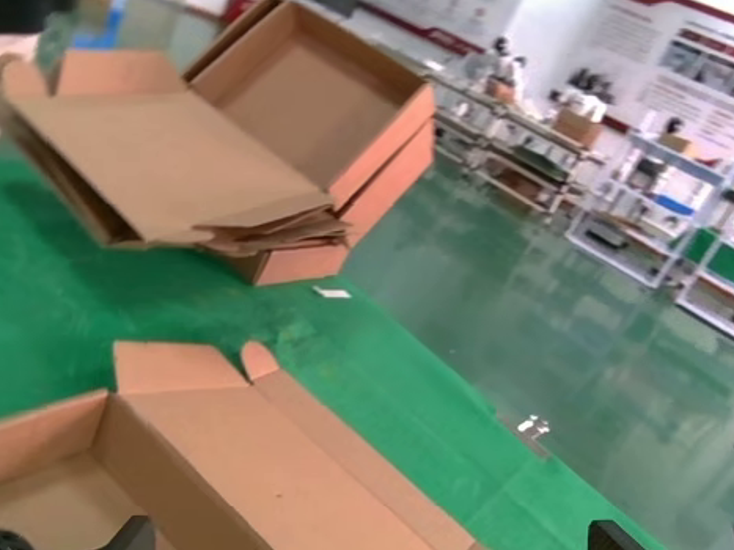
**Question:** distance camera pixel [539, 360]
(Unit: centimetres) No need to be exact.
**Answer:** About 288 centimetres.

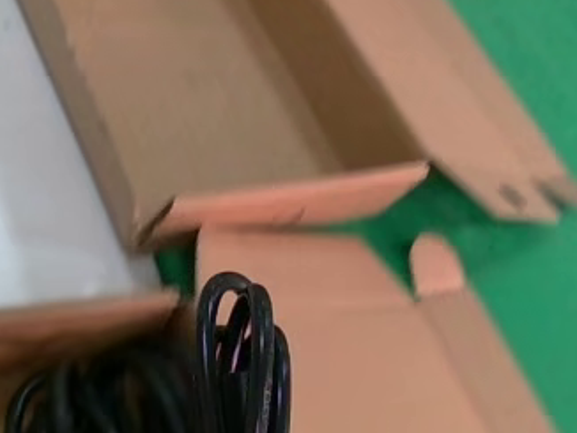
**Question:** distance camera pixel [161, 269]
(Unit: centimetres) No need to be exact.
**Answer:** About 36 centimetres.

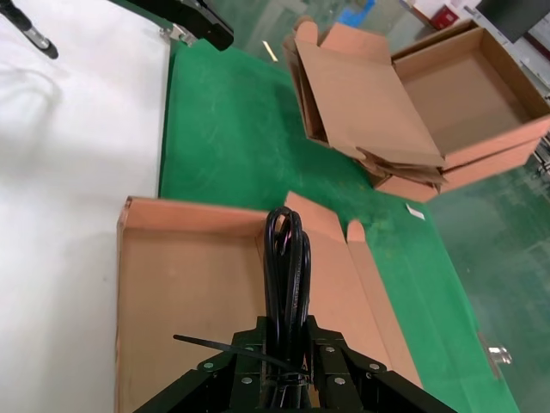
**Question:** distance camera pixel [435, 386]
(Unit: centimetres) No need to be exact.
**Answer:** About 48 centimetres.

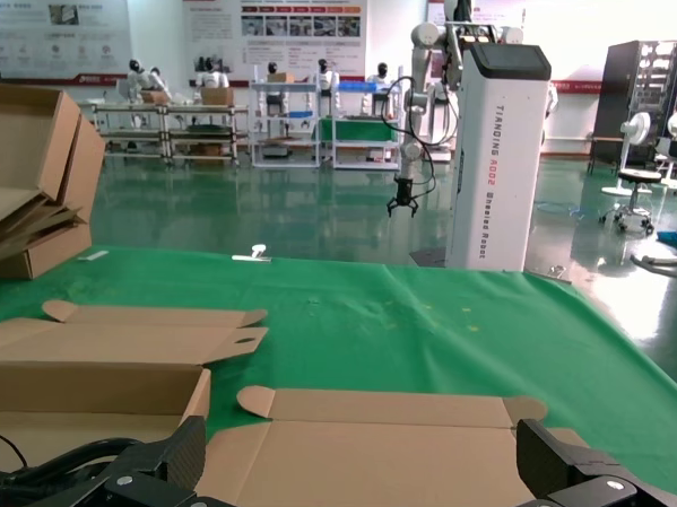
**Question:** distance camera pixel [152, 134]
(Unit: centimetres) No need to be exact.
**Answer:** About 562 centimetres.

